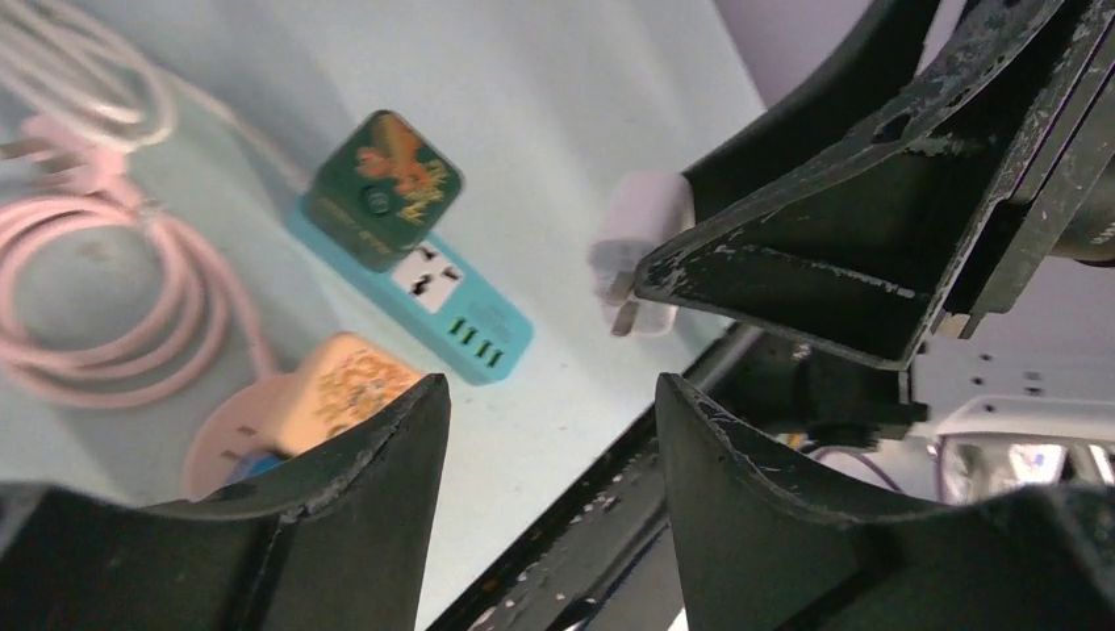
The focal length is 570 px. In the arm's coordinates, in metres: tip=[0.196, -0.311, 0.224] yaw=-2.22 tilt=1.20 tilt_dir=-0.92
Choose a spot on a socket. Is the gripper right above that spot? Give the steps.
Socket: pixel (431, 292)
Spot straight below the gripper: (347, 421)
Offset right in the picture ≈ 0.036 m
Offset up in the picture ≈ 0.075 m
Picture right, in the arm's axes = (cos(yaw), sin(yaw)) = (cos(-2.22), sin(-2.22)) = (-0.605, -0.797)
Picture up, in the arm's axes = (-sin(yaw), cos(yaw)) = (0.797, -0.605)
Move = offset right × picture right + offset up × picture up = 0.036 × (-0.605, -0.797) + 0.075 × (0.797, -0.605) = (0.038, -0.074) m
Target = tip + move = (0.196, -0.311) + (0.038, -0.074) = (0.234, -0.385) m
Distance to move = √(0.038² + (-0.074)²) = 0.083 m
Lined up (within 0.02 m)? 0.083 ≥ 0.02, so no
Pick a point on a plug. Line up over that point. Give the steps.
Plug: pixel (648, 217)
Spot straight below the gripper: (347, 421)
Offset right in the picture ≈ 0.035 m
Offset up in the picture ≈ 0.054 m
Picture right, in the arm's axes = (cos(yaw), sin(yaw)) = (cos(-2.22), sin(-2.22)) = (-0.605, -0.797)
Picture up, in the arm's axes = (-sin(yaw), cos(yaw)) = (0.797, -0.605)
Move = offset right × picture right + offset up × picture up = 0.035 × (-0.605, -0.797) + 0.054 × (0.797, -0.605) = (0.022, -0.061) m
Target = tip + move = (0.196, -0.311) + (0.022, -0.061) = (0.218, -0.372) m
Distance to move = √(0.022² + (-0.061)²) = 0.065 m
Already lined up (within 0.02 m)? 0.065 ≥ 0.02, so no
